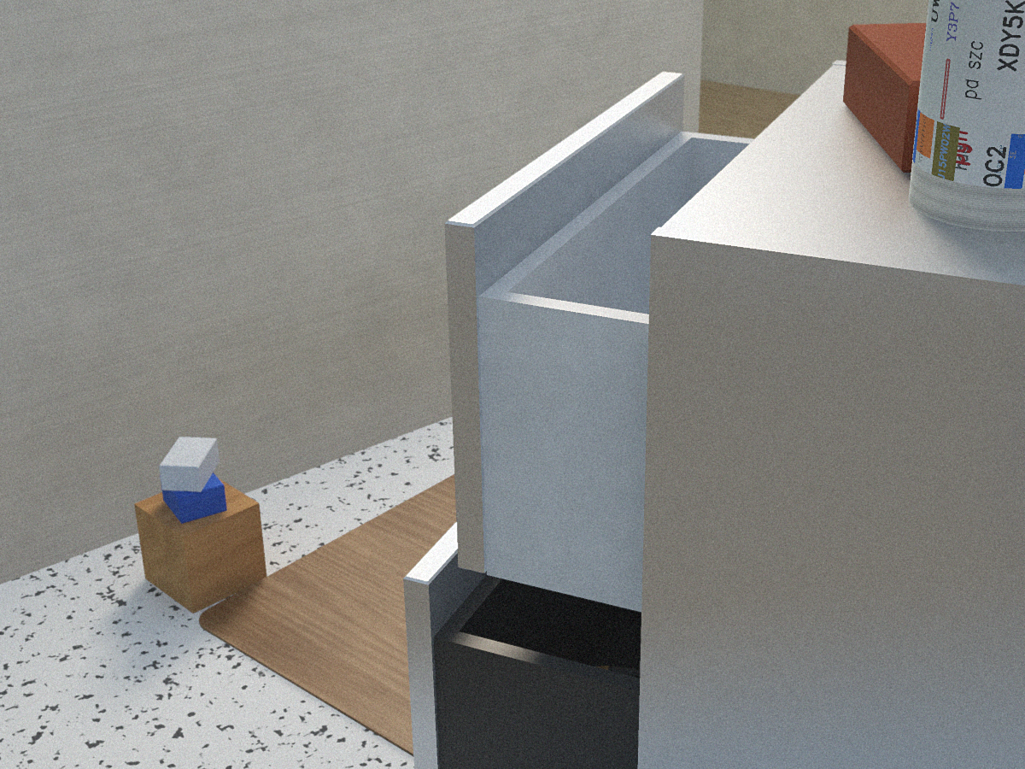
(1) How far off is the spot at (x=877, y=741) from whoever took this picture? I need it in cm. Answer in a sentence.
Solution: The spot at (x=877, y=741) has a depth from the camera of 54.0cm.
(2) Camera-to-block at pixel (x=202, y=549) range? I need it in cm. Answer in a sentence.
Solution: Along the camera's viewing axis, the block at pixel (x=202, y=549) is 87.1cm out.
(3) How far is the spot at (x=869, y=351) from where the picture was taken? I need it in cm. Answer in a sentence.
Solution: Seen from the camera, the spot at (x=869, y=351) lies at a depth of 48.0cm.
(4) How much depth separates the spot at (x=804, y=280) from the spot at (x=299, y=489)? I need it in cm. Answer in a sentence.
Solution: The difference in camera distance, the spot at (x=299, y=489) minus the spot at (x=804, y=280), is 53.4cm.
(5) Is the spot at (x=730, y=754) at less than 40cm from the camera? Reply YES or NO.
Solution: NO.
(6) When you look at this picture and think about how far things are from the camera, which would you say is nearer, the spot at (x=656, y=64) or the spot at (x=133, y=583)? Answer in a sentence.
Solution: Of the spot at (x=133, y=583) and the spot at (x=656, y=64), the one nearer the lens is the spot at (x=133, y=583).
